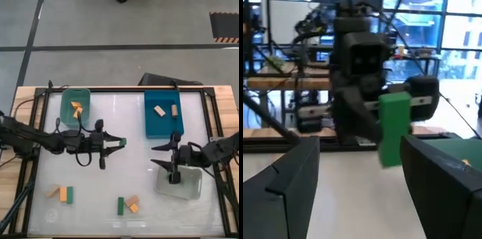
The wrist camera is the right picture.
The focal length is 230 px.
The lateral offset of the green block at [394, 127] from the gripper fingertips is 3.6cm right.
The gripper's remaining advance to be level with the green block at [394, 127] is 9.7cm.
